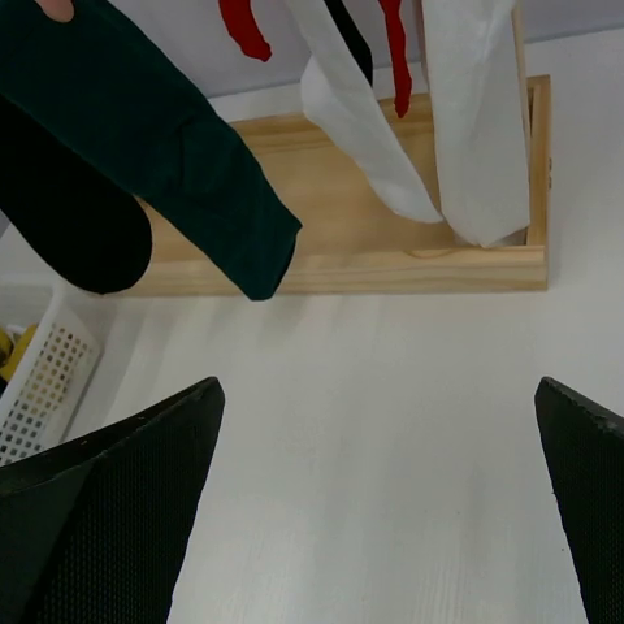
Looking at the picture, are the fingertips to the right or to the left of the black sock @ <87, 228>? right
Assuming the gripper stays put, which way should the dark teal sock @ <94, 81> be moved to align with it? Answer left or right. right
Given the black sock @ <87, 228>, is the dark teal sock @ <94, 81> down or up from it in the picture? up
